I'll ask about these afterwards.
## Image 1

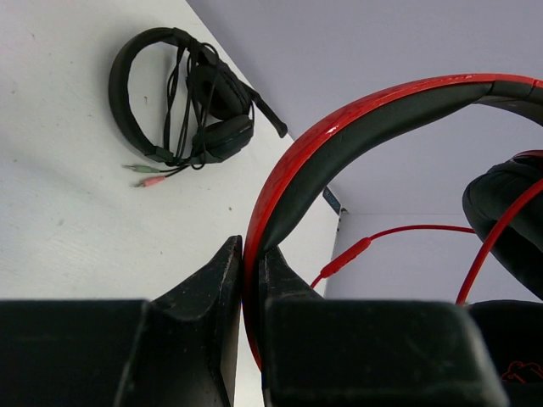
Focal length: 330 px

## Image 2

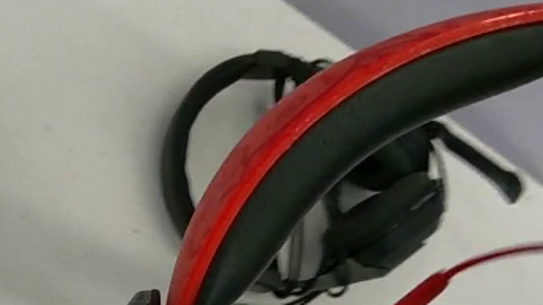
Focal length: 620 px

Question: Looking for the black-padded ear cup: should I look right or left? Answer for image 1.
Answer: Right.

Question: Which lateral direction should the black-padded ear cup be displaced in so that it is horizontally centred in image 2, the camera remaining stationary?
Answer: Left.

